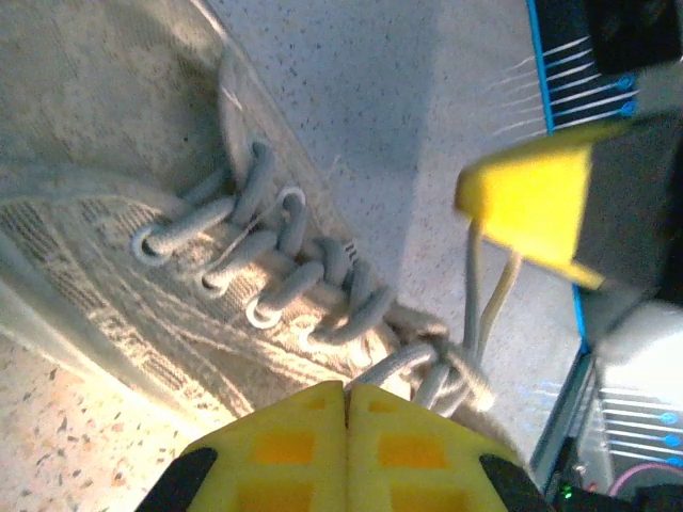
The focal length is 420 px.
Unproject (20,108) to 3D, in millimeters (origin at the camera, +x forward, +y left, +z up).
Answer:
(78, 61, 28)

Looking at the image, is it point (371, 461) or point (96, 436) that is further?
point (96, 436)

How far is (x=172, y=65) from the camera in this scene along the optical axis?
0.102 m

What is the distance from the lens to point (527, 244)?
0.438 feet

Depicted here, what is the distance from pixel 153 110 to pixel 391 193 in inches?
6.70

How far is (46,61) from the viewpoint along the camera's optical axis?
0.078 m

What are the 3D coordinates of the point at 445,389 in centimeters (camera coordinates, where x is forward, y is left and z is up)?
(11.2, -2.8, -3.6)

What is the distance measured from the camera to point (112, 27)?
87mm

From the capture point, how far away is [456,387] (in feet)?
0.373

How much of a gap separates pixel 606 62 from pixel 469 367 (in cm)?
14.6

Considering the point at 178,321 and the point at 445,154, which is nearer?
the point at 178,321

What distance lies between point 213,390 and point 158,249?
3.6cm

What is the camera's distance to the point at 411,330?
114 mm

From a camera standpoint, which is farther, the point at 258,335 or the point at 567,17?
the point at 567,17

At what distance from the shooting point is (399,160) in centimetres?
26.3

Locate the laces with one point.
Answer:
(290, 253)

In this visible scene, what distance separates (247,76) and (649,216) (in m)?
0.134

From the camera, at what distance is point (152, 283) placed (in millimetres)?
89
